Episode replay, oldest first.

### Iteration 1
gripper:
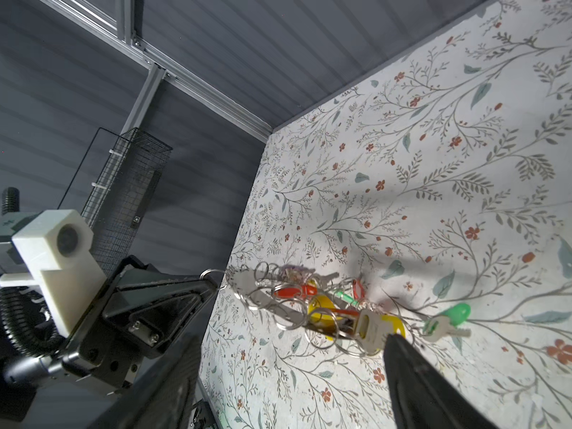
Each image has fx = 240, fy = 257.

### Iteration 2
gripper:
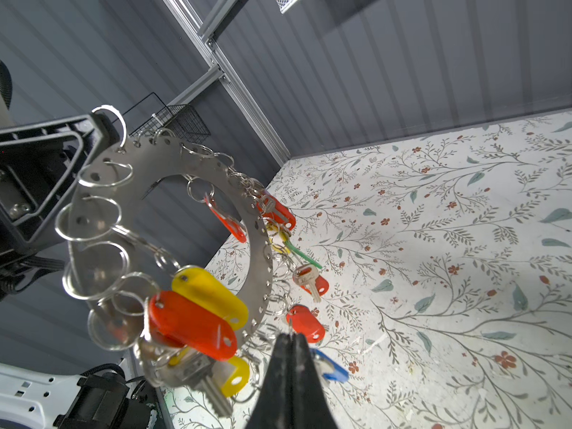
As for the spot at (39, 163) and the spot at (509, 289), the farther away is the spot at (509, 289).
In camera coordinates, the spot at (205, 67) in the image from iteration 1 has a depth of 69.0 centimeters.
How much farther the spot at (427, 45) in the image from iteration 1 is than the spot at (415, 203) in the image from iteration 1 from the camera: 6.9 centimeters.
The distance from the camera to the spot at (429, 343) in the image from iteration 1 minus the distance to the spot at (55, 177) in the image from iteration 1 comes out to -35.3 centimeters.
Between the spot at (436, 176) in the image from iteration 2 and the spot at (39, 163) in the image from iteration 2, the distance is 52.1 centimeters.
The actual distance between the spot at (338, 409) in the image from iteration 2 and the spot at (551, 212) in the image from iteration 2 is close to 35.3 centimeters.
